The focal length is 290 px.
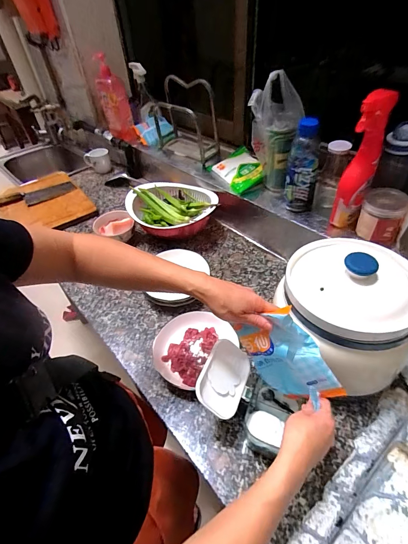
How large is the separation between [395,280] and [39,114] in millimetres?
1621

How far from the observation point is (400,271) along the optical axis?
466 millimetres

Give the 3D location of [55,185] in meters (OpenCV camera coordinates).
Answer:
(-0.581, -0.339, 1.136)

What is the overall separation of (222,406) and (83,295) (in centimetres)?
47.3

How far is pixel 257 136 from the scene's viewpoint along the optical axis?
0.721 meters

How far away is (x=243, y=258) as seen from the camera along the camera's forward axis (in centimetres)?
81.9

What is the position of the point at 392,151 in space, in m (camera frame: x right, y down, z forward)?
(0.369, -0.237, 0.571)

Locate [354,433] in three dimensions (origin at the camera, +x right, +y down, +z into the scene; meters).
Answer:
(0.252, 0.270, 0.497)

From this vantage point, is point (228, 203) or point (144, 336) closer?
point (144, 336)

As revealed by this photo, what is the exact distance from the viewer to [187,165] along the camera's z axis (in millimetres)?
957

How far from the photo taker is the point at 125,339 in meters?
0.656

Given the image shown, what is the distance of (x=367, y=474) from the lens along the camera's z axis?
457mm

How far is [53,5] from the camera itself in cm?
97.6

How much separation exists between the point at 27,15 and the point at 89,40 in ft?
0.693

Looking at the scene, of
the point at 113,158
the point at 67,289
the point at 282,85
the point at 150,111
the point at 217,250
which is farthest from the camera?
the point at 113,158

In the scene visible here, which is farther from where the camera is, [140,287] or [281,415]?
[281,415]

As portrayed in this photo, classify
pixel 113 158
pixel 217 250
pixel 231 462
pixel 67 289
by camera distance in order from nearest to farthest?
pixel 231 462, pixel 67 289, pixel 217 250, pixel 113 158

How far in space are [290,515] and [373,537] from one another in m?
0.117

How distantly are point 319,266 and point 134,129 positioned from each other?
91.0 cm

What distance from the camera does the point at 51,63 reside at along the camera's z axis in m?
1.179

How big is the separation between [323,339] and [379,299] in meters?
0.101

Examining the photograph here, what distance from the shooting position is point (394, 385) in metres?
0.546
